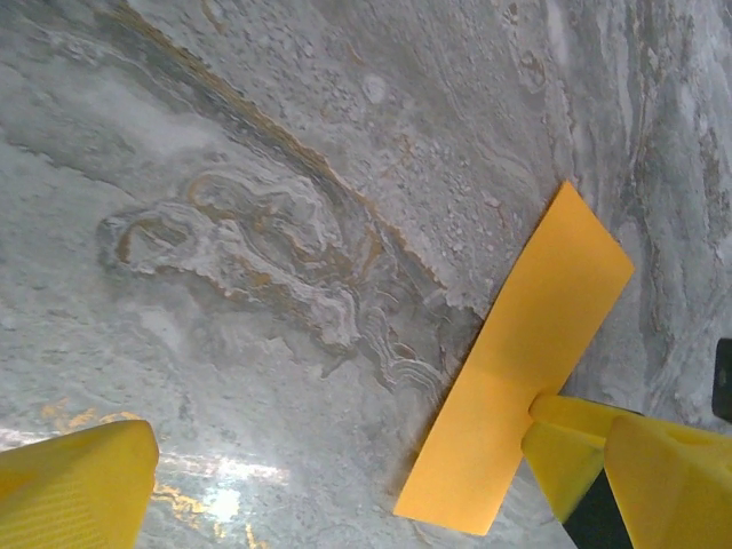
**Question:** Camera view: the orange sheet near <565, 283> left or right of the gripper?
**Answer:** right

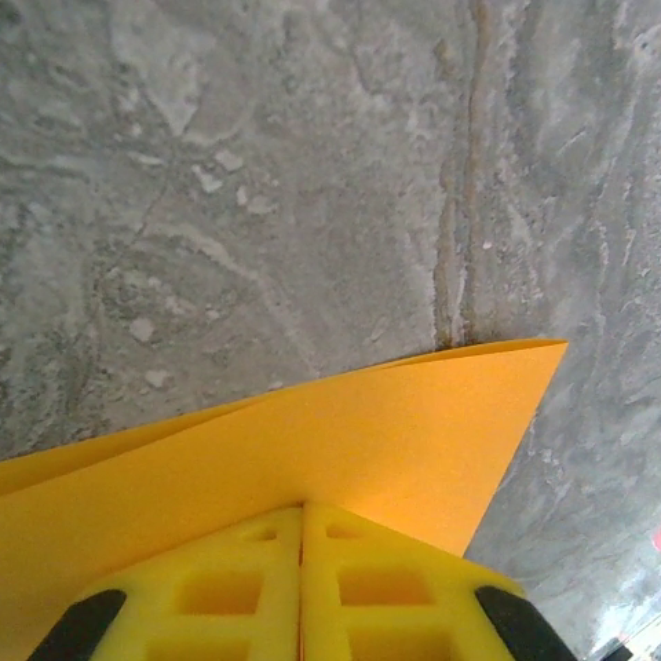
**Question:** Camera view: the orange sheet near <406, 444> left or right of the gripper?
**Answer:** right

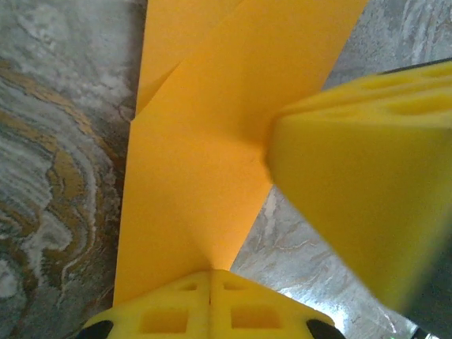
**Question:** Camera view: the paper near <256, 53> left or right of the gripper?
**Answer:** right

